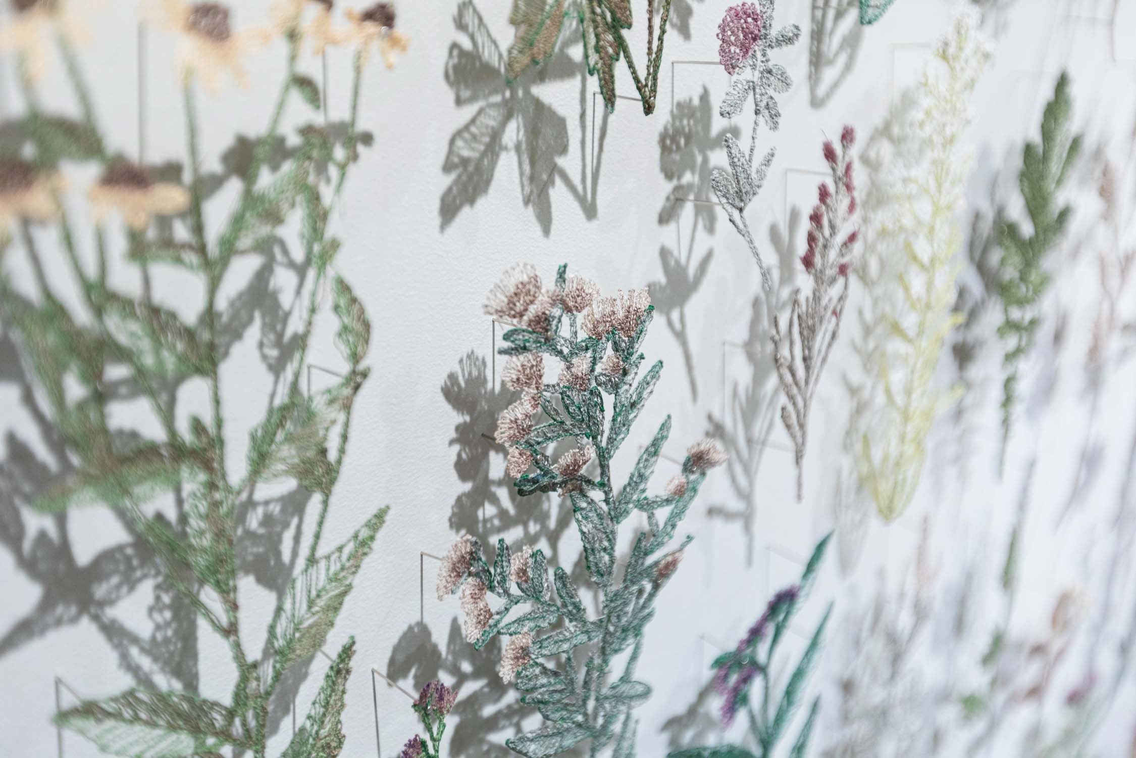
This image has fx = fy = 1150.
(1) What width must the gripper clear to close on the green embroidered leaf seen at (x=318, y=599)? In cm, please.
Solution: 1.6 centimetres
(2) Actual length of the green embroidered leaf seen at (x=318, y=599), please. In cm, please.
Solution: 6.1 centimetres
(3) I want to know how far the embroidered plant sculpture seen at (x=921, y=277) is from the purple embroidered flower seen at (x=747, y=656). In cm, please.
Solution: 17.8 centimetres
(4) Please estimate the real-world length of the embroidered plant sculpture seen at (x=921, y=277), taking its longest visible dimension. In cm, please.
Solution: 21.9 centimetres
